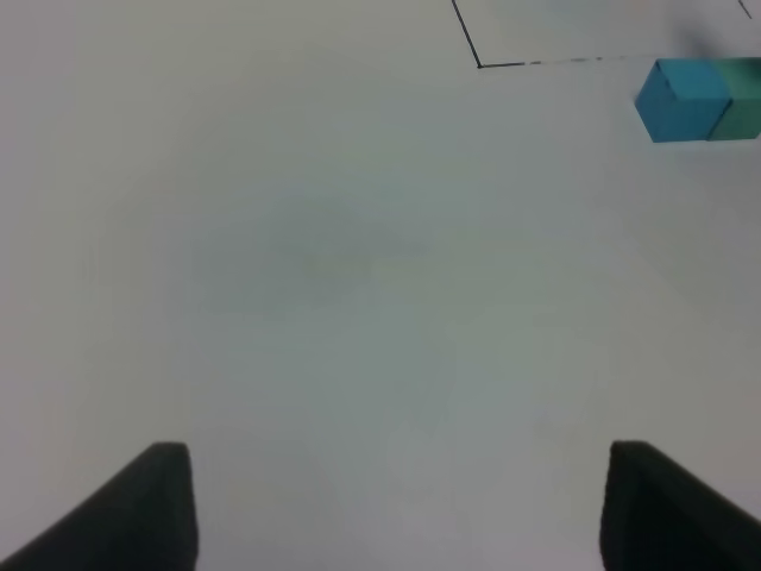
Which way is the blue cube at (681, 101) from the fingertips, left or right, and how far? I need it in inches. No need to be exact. right by 7in
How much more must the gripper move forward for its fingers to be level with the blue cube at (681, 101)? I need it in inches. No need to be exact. 14in
